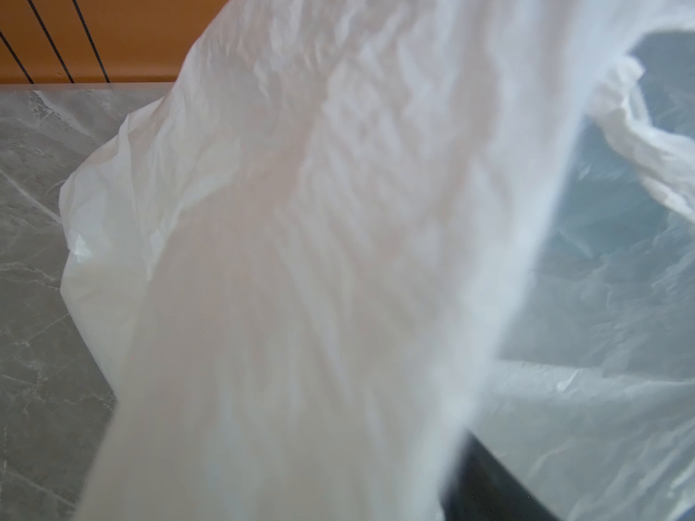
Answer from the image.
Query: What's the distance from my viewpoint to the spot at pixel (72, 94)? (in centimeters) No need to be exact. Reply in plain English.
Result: Around 28 cm.
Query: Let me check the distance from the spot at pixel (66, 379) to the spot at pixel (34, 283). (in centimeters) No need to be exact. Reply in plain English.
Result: Around 8 cm, point to point.
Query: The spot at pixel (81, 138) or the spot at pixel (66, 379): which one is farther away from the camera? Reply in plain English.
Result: Probably the spot at pixel (81, 138).
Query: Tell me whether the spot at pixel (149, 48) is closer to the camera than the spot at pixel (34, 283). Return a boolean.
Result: false
